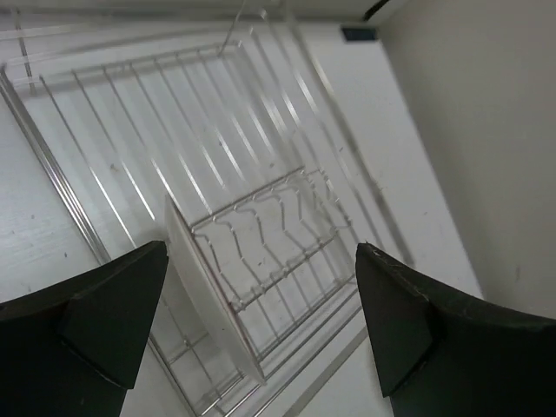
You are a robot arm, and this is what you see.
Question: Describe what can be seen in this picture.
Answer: A dim, slightly blurry view past two dark gripper fingers shows a metal wire rack with a pale, flat, thin object standing upright in it, on a light surface.

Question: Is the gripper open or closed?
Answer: It is open.

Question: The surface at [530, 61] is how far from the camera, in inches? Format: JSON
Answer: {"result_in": 22.8}

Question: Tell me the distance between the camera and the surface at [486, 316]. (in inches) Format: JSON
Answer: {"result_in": 2.7}

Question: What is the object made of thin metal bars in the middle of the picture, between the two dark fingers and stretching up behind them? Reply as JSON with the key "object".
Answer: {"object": "wire rack"}

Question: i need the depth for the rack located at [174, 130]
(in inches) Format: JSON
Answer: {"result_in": 16.6}

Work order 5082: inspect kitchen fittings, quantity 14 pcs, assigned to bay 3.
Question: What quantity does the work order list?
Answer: 14 pcs

